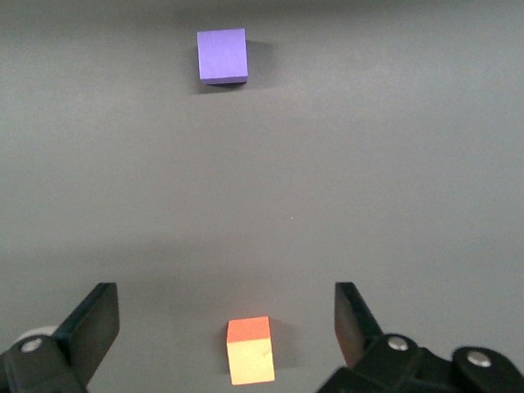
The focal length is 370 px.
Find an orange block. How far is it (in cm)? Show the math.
Location: (248, 339)
Endpoints: (227, 353), (271, 348)
Apparent size = sqrt((271 - 227)**2 + (353 - 348)**2) = 44 px
Actual size ~ 6.1 cm
Depth = focal length * actual size / apparent size = 370 * 6.1 / 44 = 51.3 cm
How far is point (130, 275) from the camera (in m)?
0.56
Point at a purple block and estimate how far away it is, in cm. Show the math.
Location: (223, 53)
Endpoints: (199, 58), (246, 55)
Apparent size = sqrt((246 - 199)**2 + (58 - 55)**2) = 47 px
Actual size ~ 6.0 cm
Depth = focal length * actual size / apparent size = 370 * 6.0 / 47 = 47.2 cm
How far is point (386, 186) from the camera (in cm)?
54.1
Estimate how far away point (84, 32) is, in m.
0.53
